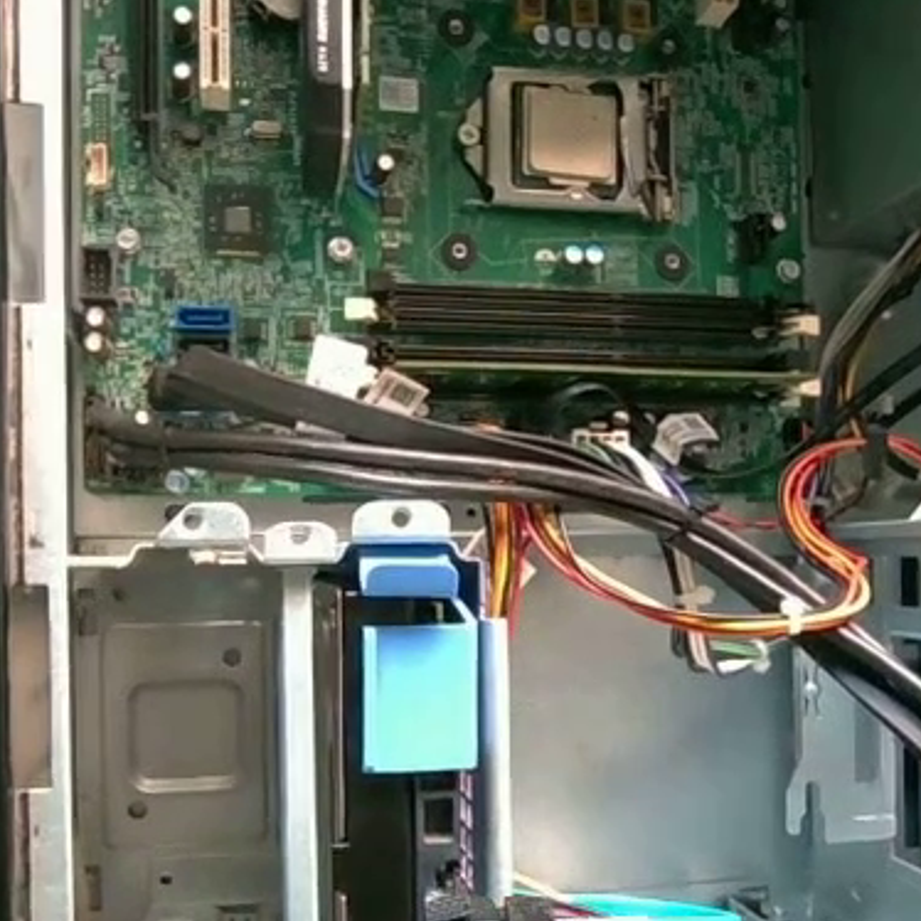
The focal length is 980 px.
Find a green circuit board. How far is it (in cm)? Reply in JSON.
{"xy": [449, 18], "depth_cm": 31.9}
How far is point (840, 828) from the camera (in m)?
0.30
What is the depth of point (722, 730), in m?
0.35
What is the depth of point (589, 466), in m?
0.27
